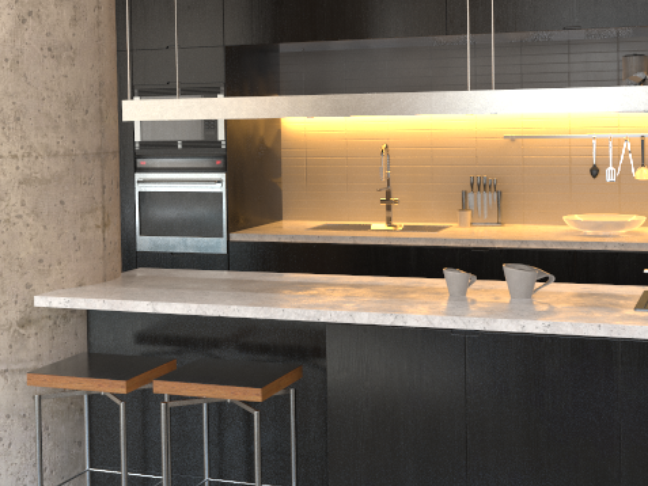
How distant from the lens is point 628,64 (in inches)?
304

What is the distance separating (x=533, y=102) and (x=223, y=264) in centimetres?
362

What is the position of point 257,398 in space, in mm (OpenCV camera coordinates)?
(-250, 576, 4531)

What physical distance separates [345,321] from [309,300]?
0.31 metres

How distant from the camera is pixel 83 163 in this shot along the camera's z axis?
5.40 m

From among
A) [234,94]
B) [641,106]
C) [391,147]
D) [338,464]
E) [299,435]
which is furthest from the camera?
[391,147]

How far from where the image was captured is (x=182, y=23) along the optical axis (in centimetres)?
778

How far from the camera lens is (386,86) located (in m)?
8.43

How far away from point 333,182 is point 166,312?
3813mm

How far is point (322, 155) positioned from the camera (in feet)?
28.4

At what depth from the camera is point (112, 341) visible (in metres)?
5.44

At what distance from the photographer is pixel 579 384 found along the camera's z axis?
4456mm

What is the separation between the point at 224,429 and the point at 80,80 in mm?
1682

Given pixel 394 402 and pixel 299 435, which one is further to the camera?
pixel 299 435

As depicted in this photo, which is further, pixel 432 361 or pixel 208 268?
pixel 208 268

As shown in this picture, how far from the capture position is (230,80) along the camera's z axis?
7.81 metres

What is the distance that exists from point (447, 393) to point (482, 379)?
0.14 m

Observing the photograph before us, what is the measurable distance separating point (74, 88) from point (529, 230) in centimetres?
356

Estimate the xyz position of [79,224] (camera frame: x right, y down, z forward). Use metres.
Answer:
(-1.11, -0.08, 5.40)

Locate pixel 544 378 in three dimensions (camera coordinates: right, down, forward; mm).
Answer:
(788, 482, 4492)

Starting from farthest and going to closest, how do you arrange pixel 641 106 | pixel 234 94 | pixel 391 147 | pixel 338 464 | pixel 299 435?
pixel 391 147 → pixel 234 94 → pixel 299 435 → pixel 338 464 → pixel 641 106

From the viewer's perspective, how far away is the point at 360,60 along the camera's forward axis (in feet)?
27.8

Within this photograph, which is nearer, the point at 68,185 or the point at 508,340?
the point at 508,340
